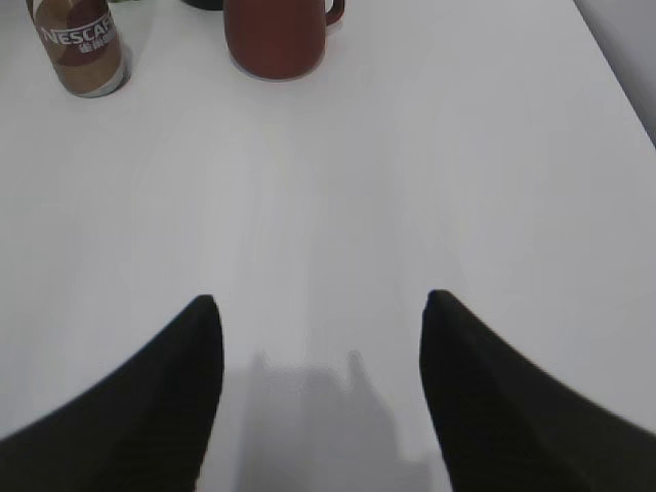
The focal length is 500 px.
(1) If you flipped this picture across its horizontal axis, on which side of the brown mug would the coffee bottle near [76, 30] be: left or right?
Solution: left
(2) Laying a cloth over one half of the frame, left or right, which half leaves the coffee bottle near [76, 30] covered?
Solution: left
